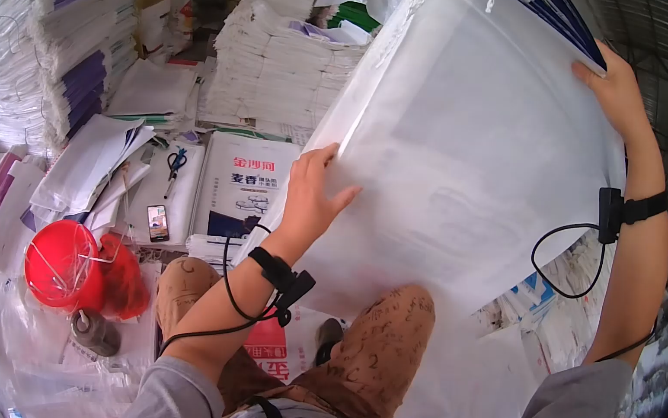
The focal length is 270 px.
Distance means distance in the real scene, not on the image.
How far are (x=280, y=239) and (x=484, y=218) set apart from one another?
342 millimetres

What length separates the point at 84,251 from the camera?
1.773ft

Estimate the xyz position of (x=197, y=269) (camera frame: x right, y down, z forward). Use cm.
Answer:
(-23.0, 10.6, 40.2)

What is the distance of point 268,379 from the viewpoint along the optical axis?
1.447 feet

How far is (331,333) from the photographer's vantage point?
867mm

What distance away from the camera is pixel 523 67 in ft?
0.698

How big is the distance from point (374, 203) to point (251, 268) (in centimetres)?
23.7

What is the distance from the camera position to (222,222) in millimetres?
1036

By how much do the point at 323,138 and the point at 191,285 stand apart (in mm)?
324

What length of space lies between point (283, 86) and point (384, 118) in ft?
4.676

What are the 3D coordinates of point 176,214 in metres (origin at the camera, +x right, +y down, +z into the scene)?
(-0.598, 0.028, 0.894)

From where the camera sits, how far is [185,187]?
988 mm

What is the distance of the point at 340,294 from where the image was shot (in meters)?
0.700

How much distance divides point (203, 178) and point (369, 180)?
2.997 feet

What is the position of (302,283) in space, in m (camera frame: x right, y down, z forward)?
(-0.047, 0.113, 0.392)

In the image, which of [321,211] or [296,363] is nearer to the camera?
[321,211]

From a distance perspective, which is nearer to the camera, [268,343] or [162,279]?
[162,279]

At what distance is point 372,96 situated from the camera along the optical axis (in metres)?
0.315

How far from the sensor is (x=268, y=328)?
825 millimetres

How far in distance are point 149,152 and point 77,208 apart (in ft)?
1.498

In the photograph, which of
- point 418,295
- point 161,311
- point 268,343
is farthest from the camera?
point 268,343

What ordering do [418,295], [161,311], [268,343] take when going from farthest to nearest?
[268,343] > [418,295] > [161,311]

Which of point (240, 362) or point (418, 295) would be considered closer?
point (240, 362)
